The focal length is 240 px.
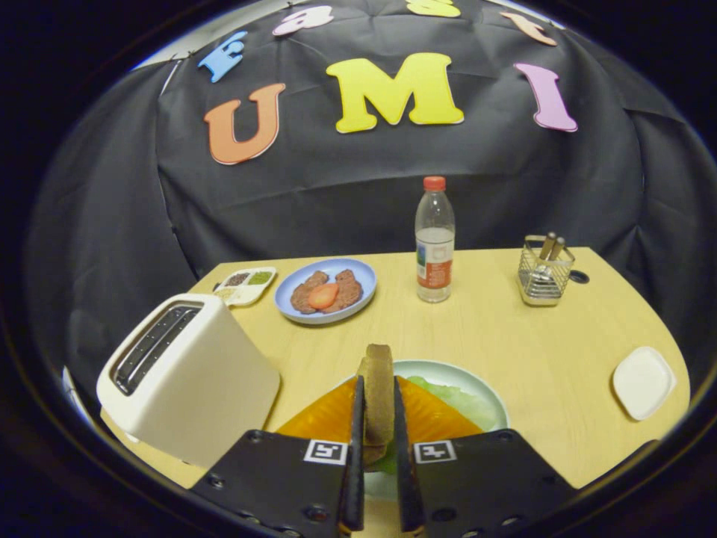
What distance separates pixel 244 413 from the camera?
19.2 cm

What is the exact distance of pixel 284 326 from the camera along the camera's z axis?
1.369 ft

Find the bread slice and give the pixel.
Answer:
(377, 389)

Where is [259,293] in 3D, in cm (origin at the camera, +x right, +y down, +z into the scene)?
(-22.1, 6.0, 50.0)

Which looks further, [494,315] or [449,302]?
[449,302]

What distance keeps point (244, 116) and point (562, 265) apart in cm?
94.5

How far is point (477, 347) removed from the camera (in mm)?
294

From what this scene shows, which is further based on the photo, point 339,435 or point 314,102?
point 314,102

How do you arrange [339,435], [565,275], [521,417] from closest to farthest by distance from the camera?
1. [339,435]
2. [521,417]
3. [565,275]

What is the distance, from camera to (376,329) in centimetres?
37.4

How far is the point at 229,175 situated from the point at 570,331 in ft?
3.215

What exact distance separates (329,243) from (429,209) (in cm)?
45.2

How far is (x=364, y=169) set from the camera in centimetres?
62.0

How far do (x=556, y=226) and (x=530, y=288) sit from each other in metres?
0.464

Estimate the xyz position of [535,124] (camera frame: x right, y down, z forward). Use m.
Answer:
(0.494, -0.492, 0.414)

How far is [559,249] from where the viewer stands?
0.249 meters

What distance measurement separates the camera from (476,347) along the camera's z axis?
29.3cm

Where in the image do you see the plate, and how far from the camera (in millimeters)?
(487, 392), 204 millimeters

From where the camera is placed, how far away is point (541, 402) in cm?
17.6
